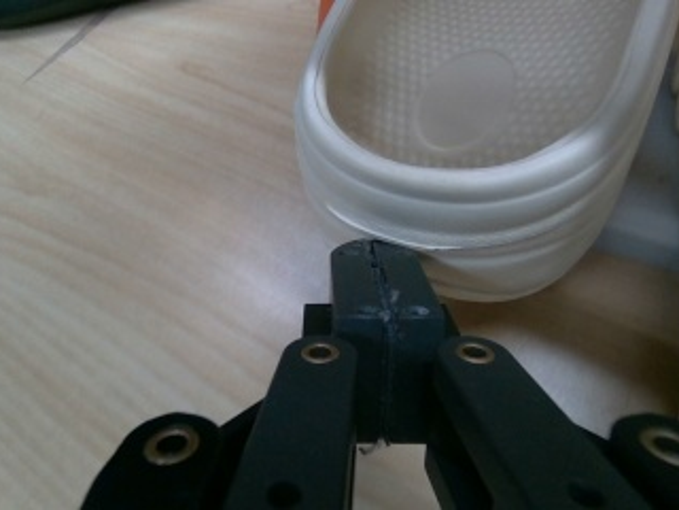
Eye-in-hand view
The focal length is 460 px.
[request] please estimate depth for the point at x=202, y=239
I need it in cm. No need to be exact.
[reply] 17 centimeters
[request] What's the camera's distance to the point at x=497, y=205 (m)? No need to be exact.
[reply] 0.09 meters
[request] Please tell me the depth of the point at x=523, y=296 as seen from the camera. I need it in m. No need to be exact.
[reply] 0.14 meters
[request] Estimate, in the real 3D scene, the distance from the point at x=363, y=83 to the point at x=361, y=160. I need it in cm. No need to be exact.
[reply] 5 centimeters
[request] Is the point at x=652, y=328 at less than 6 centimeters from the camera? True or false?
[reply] false
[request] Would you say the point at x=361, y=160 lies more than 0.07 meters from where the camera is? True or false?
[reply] true
